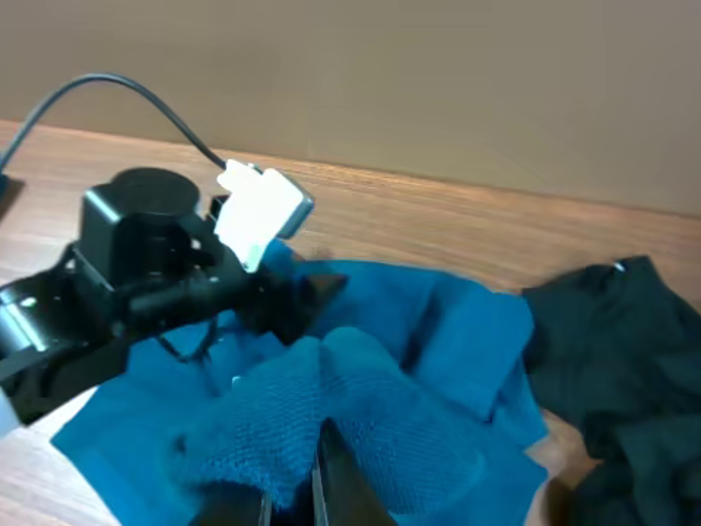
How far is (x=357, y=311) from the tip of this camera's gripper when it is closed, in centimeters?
39.9

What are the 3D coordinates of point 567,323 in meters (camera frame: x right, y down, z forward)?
(0.200, 0.056, 0.462)

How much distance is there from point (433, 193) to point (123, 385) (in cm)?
40.1

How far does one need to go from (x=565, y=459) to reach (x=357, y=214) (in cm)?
31.8

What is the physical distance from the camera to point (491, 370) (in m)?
0.421

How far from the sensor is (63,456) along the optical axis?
17.95 inches

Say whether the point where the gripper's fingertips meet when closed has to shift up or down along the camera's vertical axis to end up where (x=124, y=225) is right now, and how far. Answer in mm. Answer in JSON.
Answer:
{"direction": "up", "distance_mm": 57}

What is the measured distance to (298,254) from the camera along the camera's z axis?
0.542m

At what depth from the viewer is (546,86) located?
16.42 inches

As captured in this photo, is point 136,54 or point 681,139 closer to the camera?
point 681,139

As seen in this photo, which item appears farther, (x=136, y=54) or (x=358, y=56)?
(x=136, y=54)

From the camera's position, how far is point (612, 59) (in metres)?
0.381

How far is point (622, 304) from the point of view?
18.01 inches

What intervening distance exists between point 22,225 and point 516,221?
62.6 centimetres

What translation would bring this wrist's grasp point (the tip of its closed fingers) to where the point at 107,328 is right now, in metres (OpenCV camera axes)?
(-0.149, 0.008, 0.200)

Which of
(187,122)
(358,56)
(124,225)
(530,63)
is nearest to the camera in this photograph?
(124,225)

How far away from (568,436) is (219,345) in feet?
1.101

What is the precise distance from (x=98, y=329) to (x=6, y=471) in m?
0.307

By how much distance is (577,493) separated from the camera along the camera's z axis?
1.319 ft

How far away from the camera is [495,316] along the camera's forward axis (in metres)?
0.444

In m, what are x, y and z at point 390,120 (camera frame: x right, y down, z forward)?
(0.040, -0.148, 0.499)

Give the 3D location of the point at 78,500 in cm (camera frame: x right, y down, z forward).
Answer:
(-26.8, 23.4, 43.8)

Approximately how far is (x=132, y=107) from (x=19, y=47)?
142mm

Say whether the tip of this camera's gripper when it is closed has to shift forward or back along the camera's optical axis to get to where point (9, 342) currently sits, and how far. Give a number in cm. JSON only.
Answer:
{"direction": "forward", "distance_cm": 16.9}

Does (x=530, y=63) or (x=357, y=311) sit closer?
(x=530, y=63)

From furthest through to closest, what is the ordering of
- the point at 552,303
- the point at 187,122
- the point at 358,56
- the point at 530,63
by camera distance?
the point at 187,122, the point at 552,303, the point at 358,56, the point at 530,63

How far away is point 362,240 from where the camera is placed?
1.782ft
